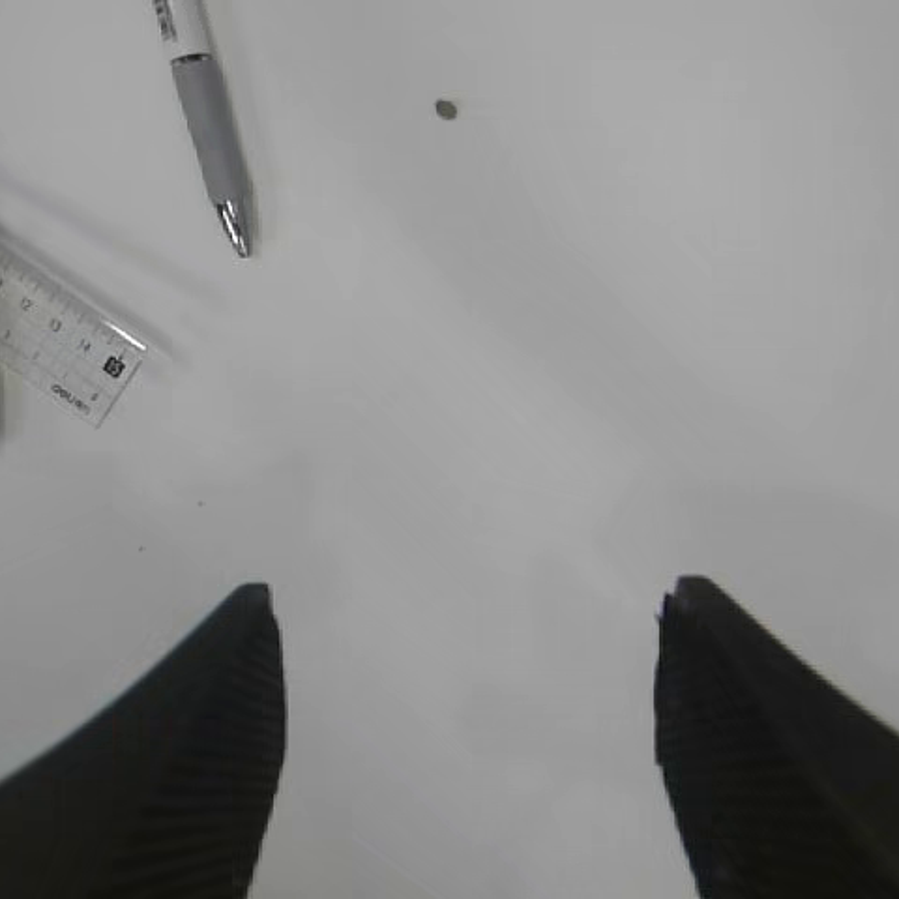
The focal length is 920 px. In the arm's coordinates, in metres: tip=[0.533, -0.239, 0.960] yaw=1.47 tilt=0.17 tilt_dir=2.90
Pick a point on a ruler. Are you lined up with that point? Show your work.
Ruler: at (42, 328)
Going straight down, the gripper lands at: (442, 357)
Gap right in the picture ≈ -0.113 m
Gap up in the picture ≈ 0.011 m
Picture right, in the arm's axes = (cos(yaw), sin(yaw)) = (cos(1.47), sin(1.47)) = (0.101, 0.995)
Picture up, in the arm's axes = (-sin(yaw), cos(yaw)) = (-0.995, 0.101)
Move = gap right × picture right + gap up × picture up = -0.113 × (0.101, 0.995) + 0.011 × (-0.995, 0.101) = (-0.022, -0.111) m
Goal = tip + move = (0.533, -0.239) + (-0.022, -0.111) = (0.511, -0.350) m
Length of the move = √((-0.022)² + (-0.111)²) = 0.113 m
Lined up (within 0.02 m)? 0.113 ≥ 0.02, so no
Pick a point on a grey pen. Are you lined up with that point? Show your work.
Grey pen: at (212, 139)
Going straight down, the gripper lands at: (442, 357)
Gap right in the picture ≈ -0.065 m
Gap up in the picture ≈ 0.063 m
Picture right, in the arm's axes = (cos(yaw), sin(yaw)) = (cos(1.47), sin(1.47)) = (0.101, 0.995)
Picture up, in the arm's axes = (-sin(yaw), cos(yaw)) = (-0.995, 0.101)
Move = gap right × picture right + gap up × picture up = -0.065 × (0.101, 0.995) + 0.063 × (-0.995, 0.101) = (-0.069, -0.058) m
Goal = tip + move = (0.533, -0.239) + (-0.069, -0.058) = (0.464, -0.297) m
Length of the move = √((-0.069)² + (-0.058)²) = 0.090 m
Lined up (within 0.02 m)? 0.090 ≥ 0.02, so no
